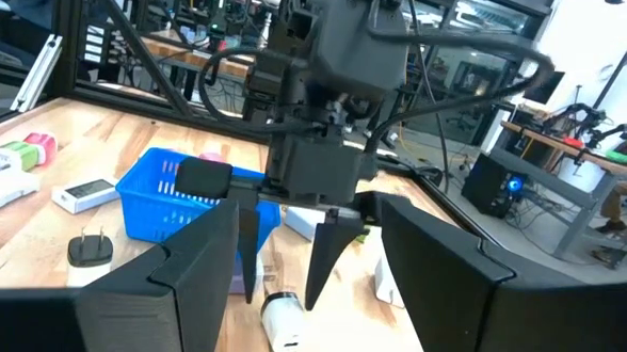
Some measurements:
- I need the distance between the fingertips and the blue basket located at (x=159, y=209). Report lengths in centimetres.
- 23.8 centimeters.
